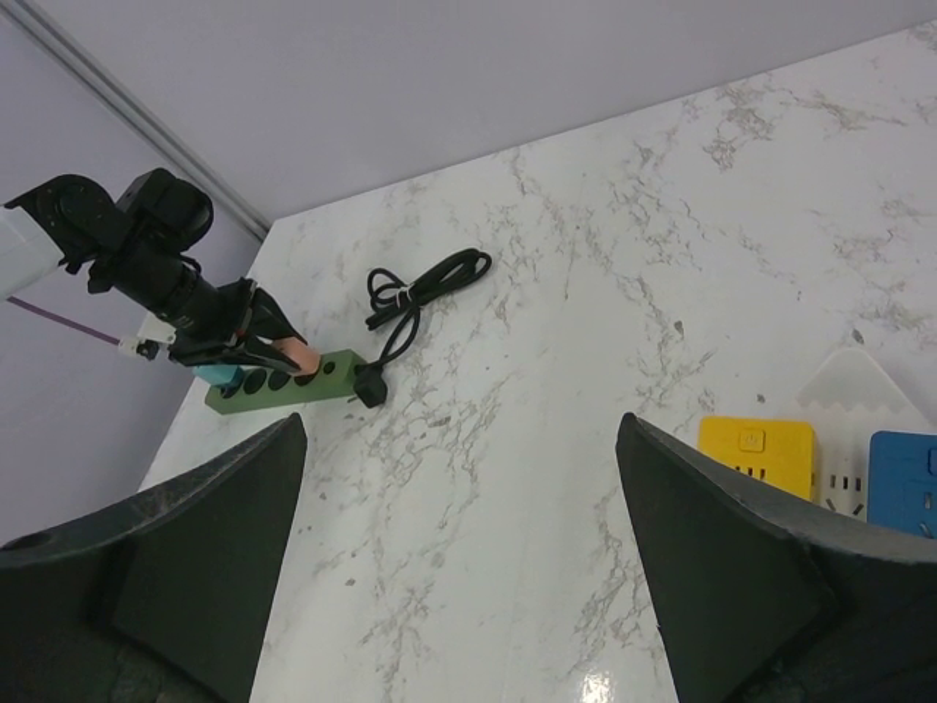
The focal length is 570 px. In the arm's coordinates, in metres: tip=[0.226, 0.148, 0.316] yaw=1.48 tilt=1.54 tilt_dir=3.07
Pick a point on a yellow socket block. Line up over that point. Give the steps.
Yellow socket block: at (772, 450)
Where the gripper would land: (704, 646)
Gap right in the picture ~ 0.075 m
Gap up in the picture ~ 0.073 m
Picture right, in the arm's axes = (cos(yaw), sin(yaw)) = (cos(1.48), sin(1.48)) = (0.091, 0.996)
Picture up, in the arm's axes = (-sin(yaw), cos(yaw)) = (-0.996, 0.091)
Move = gap right * picture right + gap up * picture up = 0.075 * (0.091, 0.996) + 0.073 * (-0.996, 0.091) = (-0.066, 0.081) m
Target = tip + move = (0.226, 0.148) + (-0.066, 0.081) = (0.160, 0.229) m
Distance to move = sqrt((-0.066)**2 + 0.081**2) = 0.104 m
Already lined up (within 0.02 m)? 0.104 >= 0.02, so no
